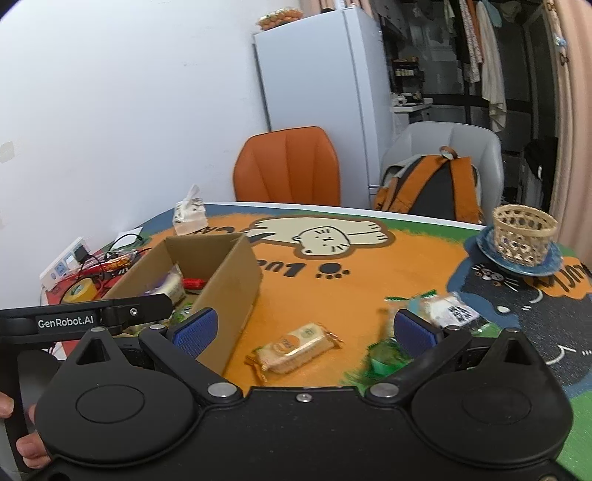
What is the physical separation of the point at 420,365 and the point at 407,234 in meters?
0.469

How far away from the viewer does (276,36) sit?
1.024 metres

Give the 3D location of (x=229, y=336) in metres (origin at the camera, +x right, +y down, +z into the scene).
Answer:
(-0.085, 0.105, 0.294)

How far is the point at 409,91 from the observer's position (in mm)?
2605

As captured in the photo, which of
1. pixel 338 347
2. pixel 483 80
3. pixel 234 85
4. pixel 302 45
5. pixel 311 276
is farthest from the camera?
pixel 483 80

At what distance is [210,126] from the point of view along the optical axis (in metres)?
1.039

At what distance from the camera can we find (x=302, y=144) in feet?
3.822

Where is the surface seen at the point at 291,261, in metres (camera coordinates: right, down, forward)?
(-0.022, 0.030, 0.485)

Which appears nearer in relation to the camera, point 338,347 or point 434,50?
point 338,347

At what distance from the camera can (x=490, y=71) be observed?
1575mm

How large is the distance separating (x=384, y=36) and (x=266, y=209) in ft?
7.573

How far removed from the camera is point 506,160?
6.910 feet

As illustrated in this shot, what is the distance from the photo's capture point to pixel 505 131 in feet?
7.309

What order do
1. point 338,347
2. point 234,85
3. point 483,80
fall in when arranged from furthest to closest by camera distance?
1. point 483,80
2. point 234,85
3. point 338,347

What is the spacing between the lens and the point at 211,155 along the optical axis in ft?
3.515

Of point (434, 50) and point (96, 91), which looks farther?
point (434, 50)

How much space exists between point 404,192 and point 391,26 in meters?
1.749

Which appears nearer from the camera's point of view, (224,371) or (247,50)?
(224,371)

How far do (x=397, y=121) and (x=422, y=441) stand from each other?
1.796m

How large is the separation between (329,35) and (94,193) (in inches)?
43.05

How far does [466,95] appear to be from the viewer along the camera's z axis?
2.333 m

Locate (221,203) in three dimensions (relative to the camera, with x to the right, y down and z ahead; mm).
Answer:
(-264, -131, 854)

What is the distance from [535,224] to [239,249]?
48.1 cm
